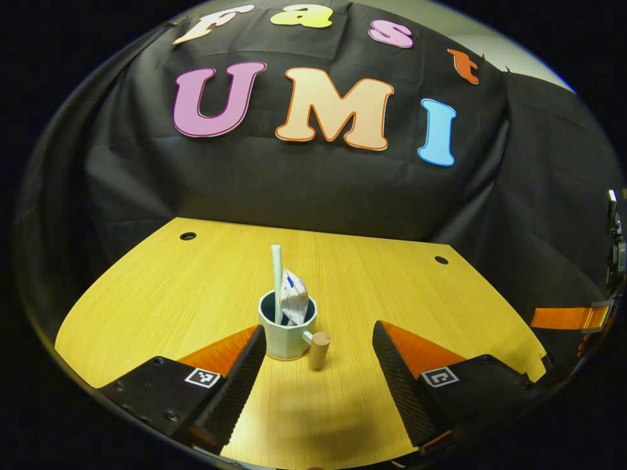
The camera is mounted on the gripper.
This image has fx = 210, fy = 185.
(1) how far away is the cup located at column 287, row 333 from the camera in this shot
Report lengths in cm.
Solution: 23.2 centimetres.
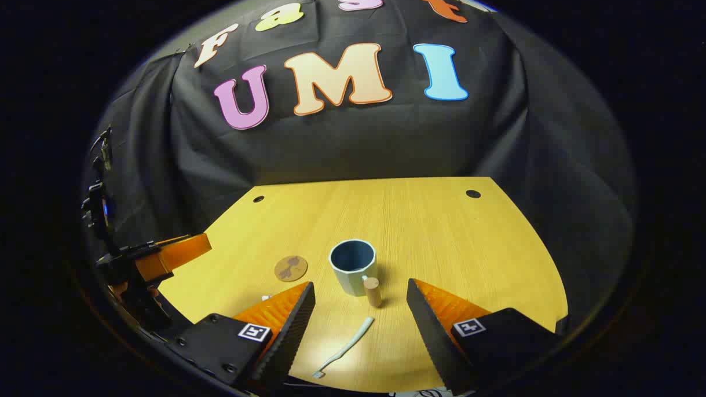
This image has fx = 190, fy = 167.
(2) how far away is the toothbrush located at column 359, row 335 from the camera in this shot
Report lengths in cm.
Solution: 22.7 centimetres.
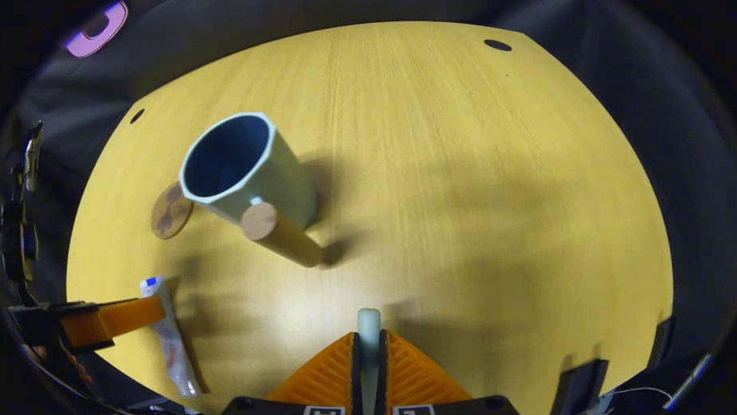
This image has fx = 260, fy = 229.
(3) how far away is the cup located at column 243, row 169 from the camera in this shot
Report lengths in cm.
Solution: 20.9 centimetres.
